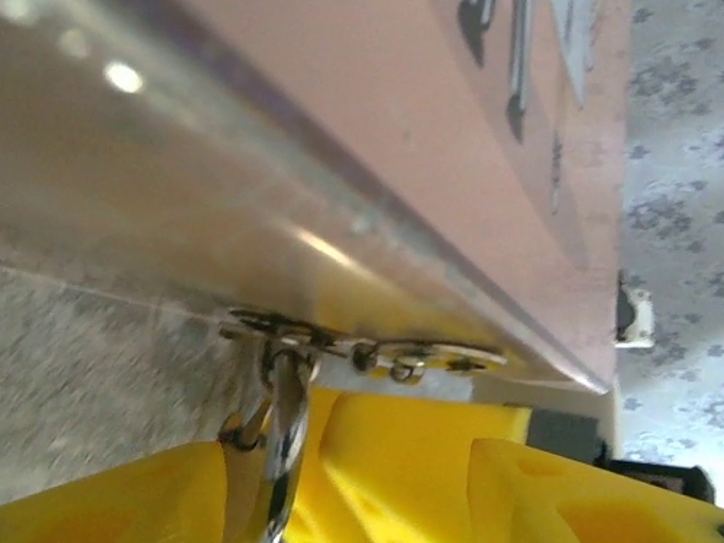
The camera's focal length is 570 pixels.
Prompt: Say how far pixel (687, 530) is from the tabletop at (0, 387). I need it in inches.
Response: My estimate is 4.0 inches.

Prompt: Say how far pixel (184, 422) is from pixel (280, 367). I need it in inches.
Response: My estimate is 1.6 inches.

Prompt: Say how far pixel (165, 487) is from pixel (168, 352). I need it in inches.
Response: My estimate is 2.4 inches.

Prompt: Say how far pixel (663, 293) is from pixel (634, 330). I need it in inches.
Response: My estimate is 14.3 inches.

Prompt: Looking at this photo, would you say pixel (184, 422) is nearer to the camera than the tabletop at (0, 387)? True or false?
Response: False.

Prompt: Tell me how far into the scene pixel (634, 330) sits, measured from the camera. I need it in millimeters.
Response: Roughly 199 millimeters from the viewpoint.

